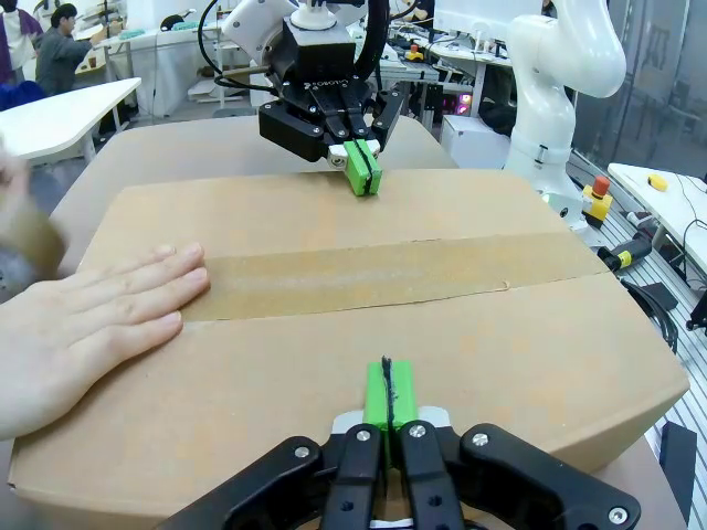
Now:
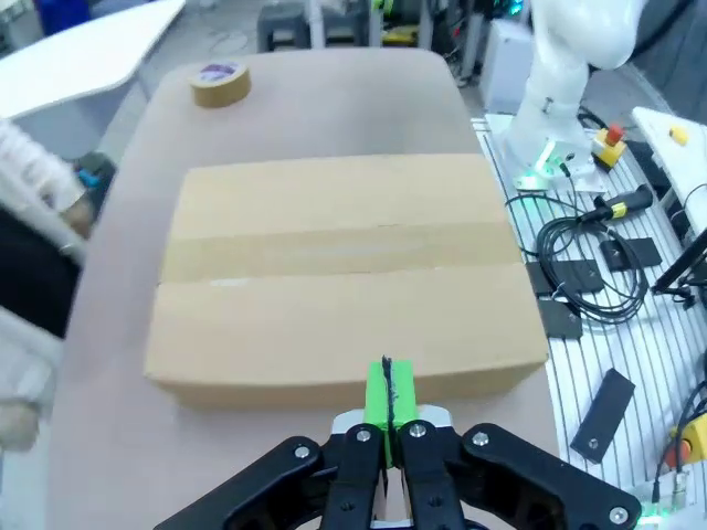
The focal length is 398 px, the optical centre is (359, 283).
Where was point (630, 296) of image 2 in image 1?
[665, 340]
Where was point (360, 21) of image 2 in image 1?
hidden
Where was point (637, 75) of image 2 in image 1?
[583, 160]
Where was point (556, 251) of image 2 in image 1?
hidden
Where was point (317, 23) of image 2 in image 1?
hidden
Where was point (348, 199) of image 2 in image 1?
[359, 208]
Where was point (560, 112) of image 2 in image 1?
[555, 158]
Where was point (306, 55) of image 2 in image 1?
hidden
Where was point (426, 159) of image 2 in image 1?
[450, 171]
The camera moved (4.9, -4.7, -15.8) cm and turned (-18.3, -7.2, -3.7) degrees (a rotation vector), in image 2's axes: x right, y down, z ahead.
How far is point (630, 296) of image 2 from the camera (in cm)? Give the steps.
In image 1: (665, 340)
Lens distortion: too large to triangulate
Estimated depth ≈ 58.6 cm
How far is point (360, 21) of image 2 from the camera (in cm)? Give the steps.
In image 1: hidden, so can't triangulate
Estimated depth ≈ 198.0 cm
